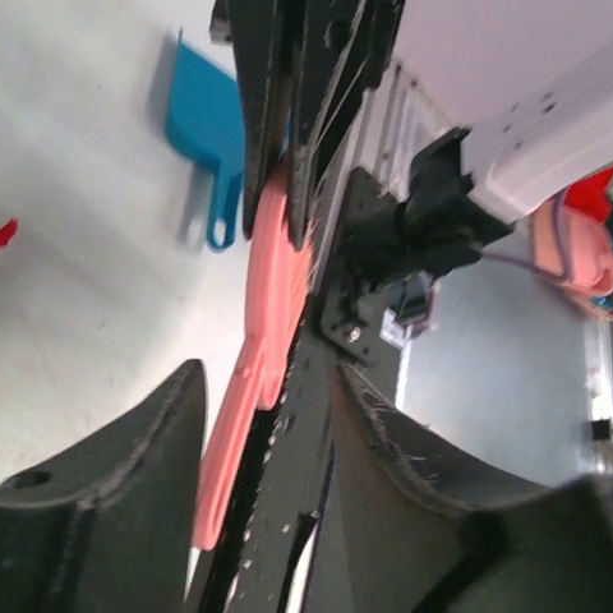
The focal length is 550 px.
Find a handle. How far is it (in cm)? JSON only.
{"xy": [225, 450], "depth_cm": 17.1}
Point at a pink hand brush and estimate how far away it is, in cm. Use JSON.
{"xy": [277, 280], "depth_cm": 20.8}
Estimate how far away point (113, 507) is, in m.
0.07
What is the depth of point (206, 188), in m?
0.42
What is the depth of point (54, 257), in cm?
33.2
